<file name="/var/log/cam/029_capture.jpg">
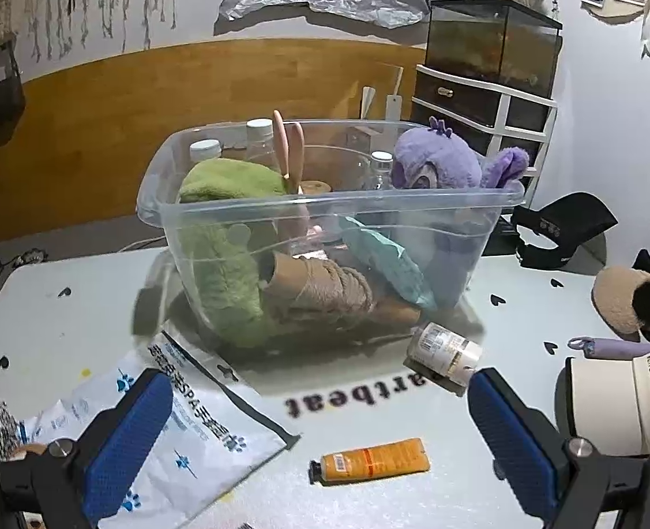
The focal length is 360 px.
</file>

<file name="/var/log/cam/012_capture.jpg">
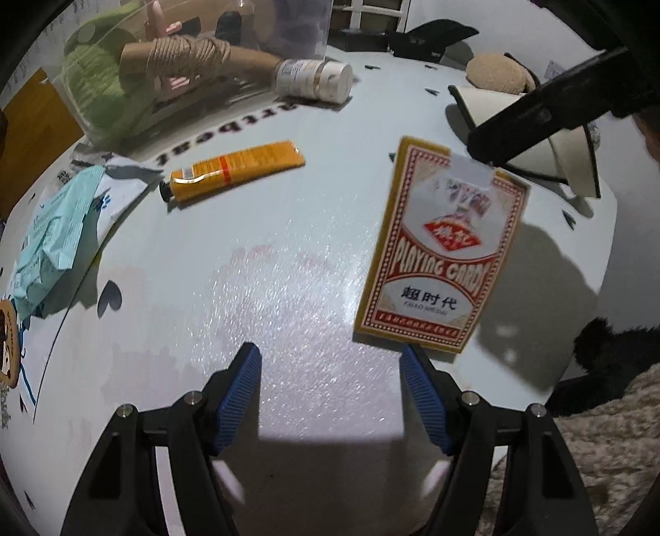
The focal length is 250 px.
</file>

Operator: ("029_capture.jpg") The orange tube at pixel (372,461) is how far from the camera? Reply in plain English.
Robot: I'd say 0.282 metres.
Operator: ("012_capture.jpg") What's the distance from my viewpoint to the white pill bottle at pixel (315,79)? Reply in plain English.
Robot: Around 0.191 metres.
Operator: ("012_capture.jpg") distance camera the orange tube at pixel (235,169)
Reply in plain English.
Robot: It's roughly 0.160 metres from the lens.
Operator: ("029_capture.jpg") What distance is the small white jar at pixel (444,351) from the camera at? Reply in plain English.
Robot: Depth: 0.359 metres.
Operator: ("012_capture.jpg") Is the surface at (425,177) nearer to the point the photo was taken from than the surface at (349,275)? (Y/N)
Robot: Y
